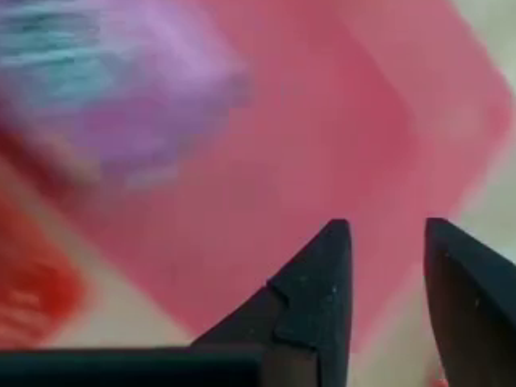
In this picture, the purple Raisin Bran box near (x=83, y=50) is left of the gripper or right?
Left.
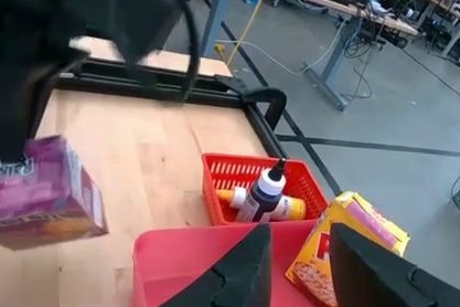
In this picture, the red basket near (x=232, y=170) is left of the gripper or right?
Left.
